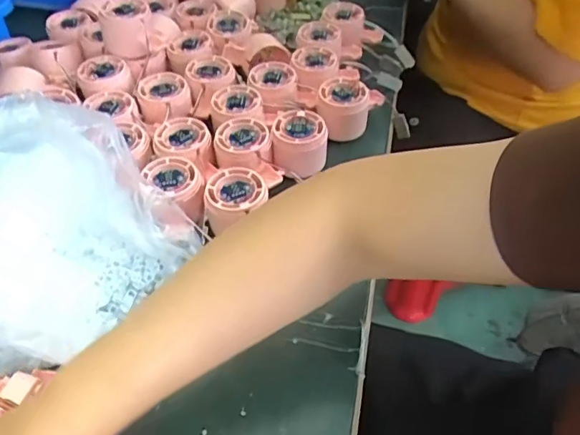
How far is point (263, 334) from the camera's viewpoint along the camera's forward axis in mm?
335

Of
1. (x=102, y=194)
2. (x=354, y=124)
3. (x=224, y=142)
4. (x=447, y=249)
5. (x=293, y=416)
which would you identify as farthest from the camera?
(x=354, y=124)

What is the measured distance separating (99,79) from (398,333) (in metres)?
0.448

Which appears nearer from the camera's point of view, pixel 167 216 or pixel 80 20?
pixel 167 216

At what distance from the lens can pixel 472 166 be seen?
0.894ft

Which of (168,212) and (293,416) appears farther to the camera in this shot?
(168,212)

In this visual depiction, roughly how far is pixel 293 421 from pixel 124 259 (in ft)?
0.665

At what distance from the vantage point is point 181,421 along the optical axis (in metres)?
0.371

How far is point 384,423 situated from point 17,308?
330 mm

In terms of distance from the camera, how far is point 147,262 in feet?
1.461

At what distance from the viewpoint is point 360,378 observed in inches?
15.32

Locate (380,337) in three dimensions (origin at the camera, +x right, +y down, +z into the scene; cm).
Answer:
(10.2, 13.5, 55.7)

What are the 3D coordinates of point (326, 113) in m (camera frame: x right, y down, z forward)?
(0.040, -0.115, 0.548)

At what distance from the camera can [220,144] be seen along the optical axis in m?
0.497

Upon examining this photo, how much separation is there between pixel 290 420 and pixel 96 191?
25.5cm

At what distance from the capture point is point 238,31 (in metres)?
0.632

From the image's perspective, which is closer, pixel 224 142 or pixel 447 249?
pixel 447 249

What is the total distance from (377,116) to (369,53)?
125mm

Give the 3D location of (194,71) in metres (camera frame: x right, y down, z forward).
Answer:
(-0.112, -0.170, 0.580)

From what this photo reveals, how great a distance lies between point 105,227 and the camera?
0.447 metres

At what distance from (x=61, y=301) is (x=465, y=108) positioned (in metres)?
0.718

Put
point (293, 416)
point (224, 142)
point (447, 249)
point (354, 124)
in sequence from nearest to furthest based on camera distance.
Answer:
point (447, 249) < point (293, 416) < point (224, 142) < point (354, 124)

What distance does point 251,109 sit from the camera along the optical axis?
1.742ft
